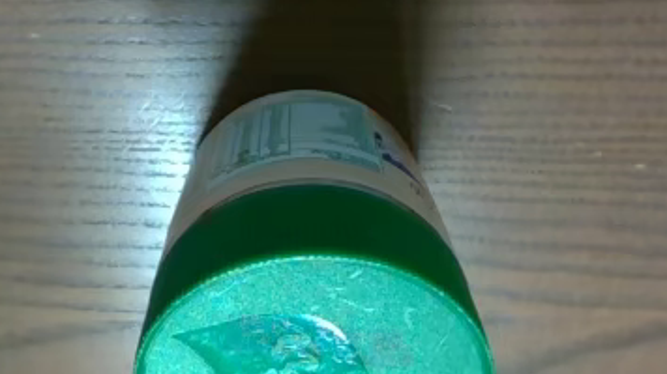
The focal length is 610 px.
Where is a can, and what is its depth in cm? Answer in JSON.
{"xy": [315, 359], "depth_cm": 10.5}
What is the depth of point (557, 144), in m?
0.174
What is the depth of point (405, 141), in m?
0.175
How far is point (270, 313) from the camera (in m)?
0.102
